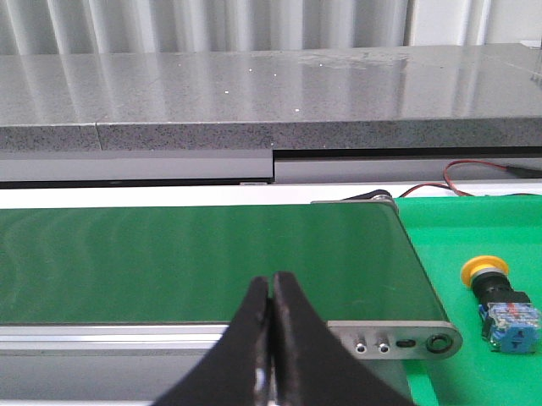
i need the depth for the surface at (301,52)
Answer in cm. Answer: 98.3cm
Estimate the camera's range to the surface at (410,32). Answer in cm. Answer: 100.1cm
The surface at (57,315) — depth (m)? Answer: 0.273m
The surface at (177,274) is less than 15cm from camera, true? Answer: No
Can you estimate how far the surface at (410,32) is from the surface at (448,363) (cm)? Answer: 88.2cm
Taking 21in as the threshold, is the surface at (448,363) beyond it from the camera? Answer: No
